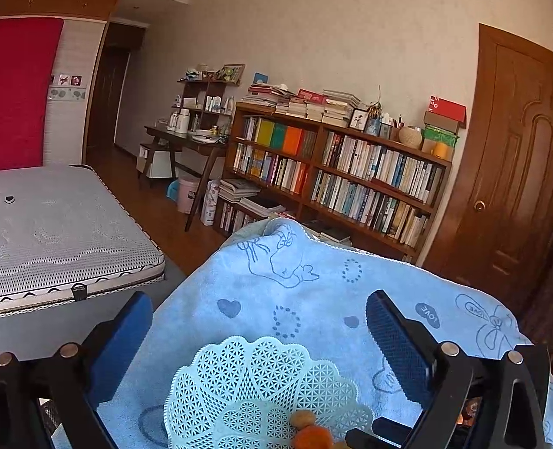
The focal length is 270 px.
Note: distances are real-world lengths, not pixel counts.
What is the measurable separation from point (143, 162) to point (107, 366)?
3.395 meters

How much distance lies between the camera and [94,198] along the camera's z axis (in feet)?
4.493

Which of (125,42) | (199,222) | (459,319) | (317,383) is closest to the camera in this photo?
(317,383)

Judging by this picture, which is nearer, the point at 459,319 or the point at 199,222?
the point at 459,319

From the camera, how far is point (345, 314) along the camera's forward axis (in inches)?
17.66

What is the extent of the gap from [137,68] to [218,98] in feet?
9.751

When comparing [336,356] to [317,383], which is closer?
[317,383]

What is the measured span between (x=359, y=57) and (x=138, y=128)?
3.649 meters

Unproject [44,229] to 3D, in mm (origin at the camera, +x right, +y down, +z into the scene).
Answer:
(-1080, 29, 902)

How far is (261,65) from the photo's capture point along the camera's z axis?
204.2 cm

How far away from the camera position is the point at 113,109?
434.5 cm

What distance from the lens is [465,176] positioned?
4.150ft

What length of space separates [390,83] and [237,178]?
4.578 ft

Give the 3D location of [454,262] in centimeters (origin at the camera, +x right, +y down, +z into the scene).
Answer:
(108.5, 23.2, 135.5)

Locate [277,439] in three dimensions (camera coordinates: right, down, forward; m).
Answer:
(0.006, 0.224, 0.212)

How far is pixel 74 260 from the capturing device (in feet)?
2.708

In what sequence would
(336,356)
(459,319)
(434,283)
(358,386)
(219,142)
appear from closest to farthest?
(358,386) → (336,356) → (459,319) → (434,283) → (219,142)

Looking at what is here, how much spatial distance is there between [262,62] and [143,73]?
2889mm

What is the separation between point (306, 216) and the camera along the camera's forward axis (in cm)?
177.1

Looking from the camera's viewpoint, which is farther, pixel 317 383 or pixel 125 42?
pixel 125 42

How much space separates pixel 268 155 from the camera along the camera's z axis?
76.69 inches

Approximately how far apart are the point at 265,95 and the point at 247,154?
1.643 feet

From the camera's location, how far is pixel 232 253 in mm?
429
